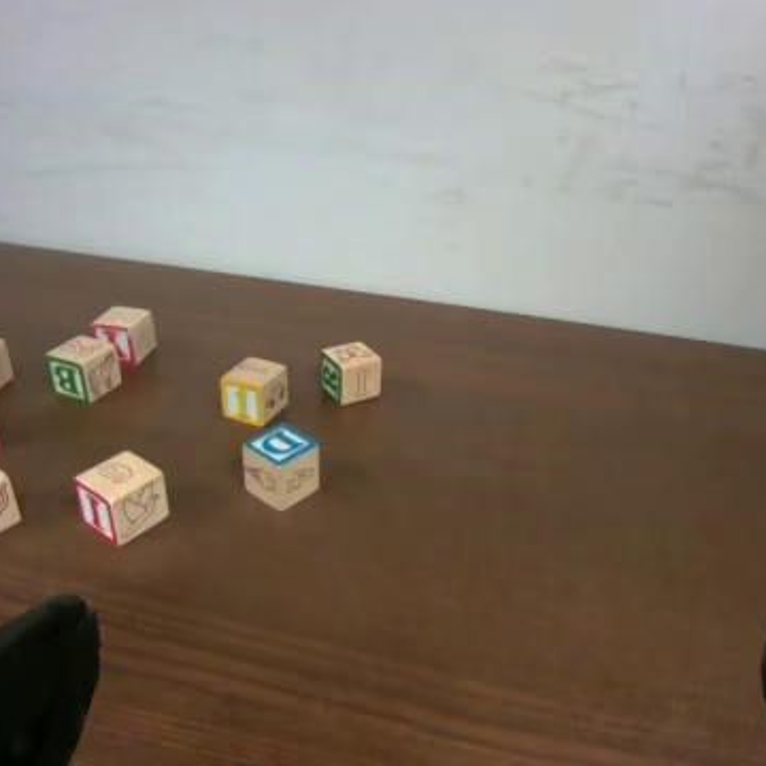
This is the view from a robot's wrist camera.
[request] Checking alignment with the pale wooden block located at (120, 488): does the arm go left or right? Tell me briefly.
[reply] Left!
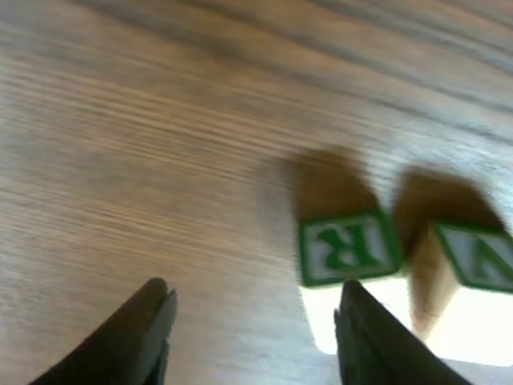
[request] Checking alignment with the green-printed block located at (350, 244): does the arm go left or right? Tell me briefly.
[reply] Right!
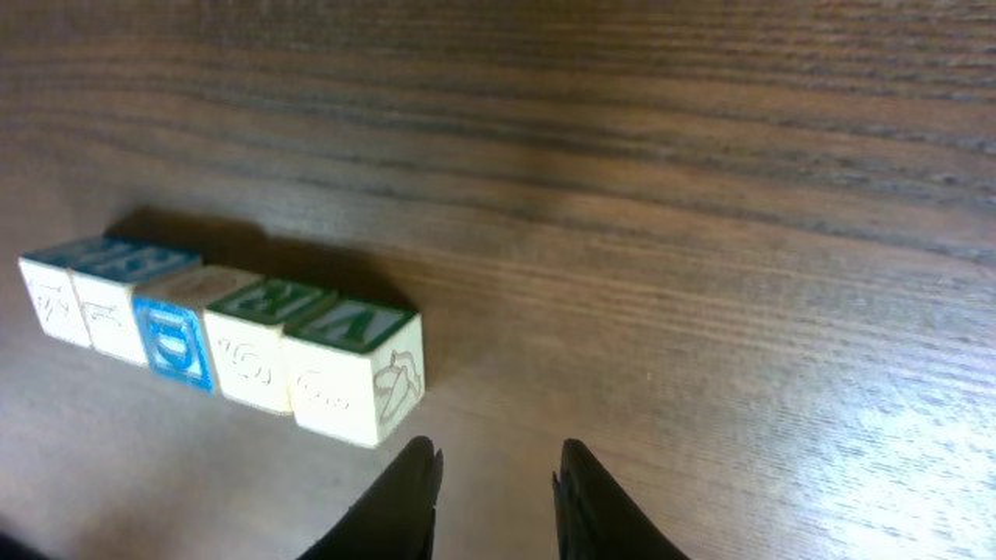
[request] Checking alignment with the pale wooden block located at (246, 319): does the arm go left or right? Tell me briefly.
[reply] Left!
